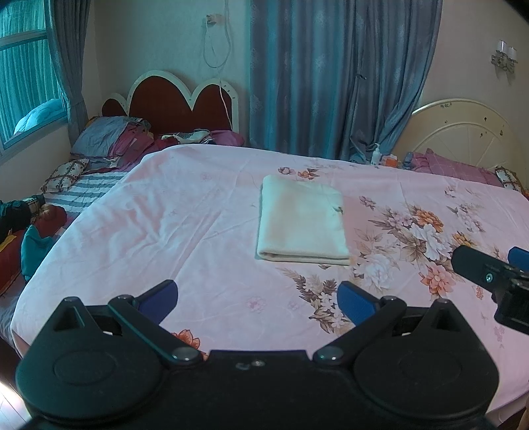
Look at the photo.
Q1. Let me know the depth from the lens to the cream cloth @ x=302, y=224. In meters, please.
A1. around 0.492 m

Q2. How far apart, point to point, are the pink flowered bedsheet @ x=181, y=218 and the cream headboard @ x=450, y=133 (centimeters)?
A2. around 214.7 cm

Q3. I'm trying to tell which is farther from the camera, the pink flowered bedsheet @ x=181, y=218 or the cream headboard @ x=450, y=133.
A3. the cream headboard

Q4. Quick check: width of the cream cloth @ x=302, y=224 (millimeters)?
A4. around 171 mm

